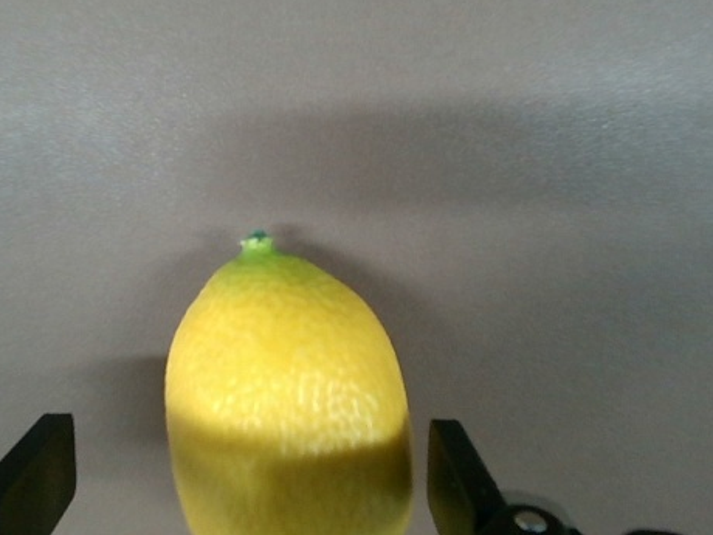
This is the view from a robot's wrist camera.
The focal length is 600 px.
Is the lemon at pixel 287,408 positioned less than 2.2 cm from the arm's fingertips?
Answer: No.
